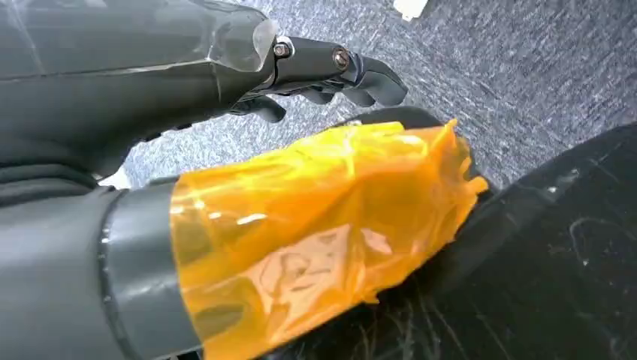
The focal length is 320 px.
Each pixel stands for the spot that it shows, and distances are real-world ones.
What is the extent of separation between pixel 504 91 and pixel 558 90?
64 mm

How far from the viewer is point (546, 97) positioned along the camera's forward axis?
424 millimetres

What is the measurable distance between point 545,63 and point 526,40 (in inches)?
1.69

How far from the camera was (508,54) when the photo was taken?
454 millimetres

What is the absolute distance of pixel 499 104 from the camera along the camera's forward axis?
458 mm

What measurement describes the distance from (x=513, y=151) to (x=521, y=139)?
0.019 metres

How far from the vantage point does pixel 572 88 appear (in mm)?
407

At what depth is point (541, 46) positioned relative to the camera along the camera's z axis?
42.9cm

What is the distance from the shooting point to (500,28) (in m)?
0.461

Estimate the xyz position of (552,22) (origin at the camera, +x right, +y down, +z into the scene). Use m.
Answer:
(0.303, -0.212, 0.422)

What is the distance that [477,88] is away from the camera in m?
0.477

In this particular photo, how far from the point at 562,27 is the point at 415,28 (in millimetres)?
209

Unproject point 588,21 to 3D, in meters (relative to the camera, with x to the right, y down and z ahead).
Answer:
(0.331, -0.201, 0.398)

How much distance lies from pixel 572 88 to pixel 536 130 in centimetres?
6.4

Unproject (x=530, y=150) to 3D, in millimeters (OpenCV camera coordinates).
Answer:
(278, -42, 430)

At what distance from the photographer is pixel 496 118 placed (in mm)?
458

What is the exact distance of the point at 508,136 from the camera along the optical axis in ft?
1.470

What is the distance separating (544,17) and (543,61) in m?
0.060
